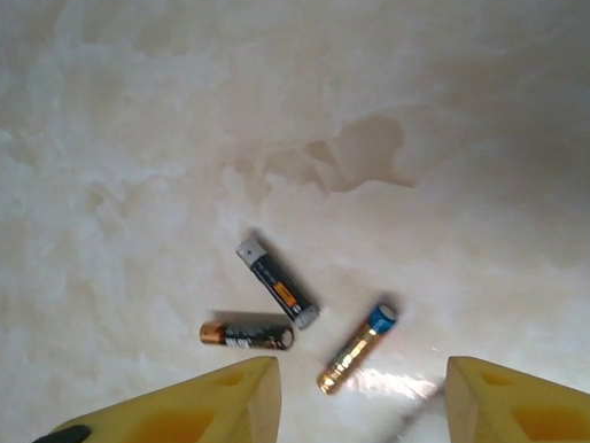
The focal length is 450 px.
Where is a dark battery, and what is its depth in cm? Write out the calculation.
Location: (295, 303)
Opposite edges: (244, 242), (310, 321)
Size in the image = sqrt((310 - 244)**2 + (321 - 242)**2) = 103 px
Physical size ~ 4.3 cm
Depth = focal length * physical size / size in the image = 450 * 4.3 / 103 = 18.8 cm
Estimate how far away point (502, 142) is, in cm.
14.8
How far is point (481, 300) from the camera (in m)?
0.15
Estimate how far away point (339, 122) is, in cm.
17.1
